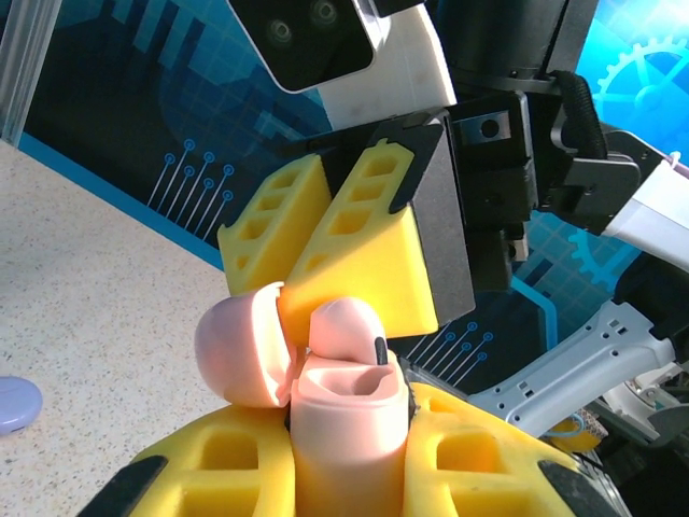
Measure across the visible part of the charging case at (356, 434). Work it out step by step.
Actual size ≈ 1.9 cm
Edges: (290, 434), (407, 434)
Size in the image = 407 - 290 = 117 px
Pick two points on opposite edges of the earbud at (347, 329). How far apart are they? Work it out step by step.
Actual size ≈ 1.5 cm
Edges: (310, 324), (383, 334)
Size in the image = √((383 - 310)² + (334 - 324)²) = 74 px
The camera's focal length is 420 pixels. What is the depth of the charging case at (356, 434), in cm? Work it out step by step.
Depth = focal length · actual size / size in the image = 420 · 1.9 / 117 = 6.8 cm
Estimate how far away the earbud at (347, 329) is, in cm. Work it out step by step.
Depth = focal length · actual size / size in the image = 420 · 1.5 / 74 = 8.5 cm
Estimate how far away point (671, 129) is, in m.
0.595
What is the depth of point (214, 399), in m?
0.468
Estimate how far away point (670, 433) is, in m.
1.240
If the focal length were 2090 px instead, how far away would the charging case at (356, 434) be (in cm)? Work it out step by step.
Depth = focal length · actual size / size in the image = 2090 · 1.9 / 117 = 33.9 cm
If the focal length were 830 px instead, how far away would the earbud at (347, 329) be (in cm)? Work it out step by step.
Depth = focal length · actual size / size in the image = 830 · 1.5 / 74 = 16.8 cm
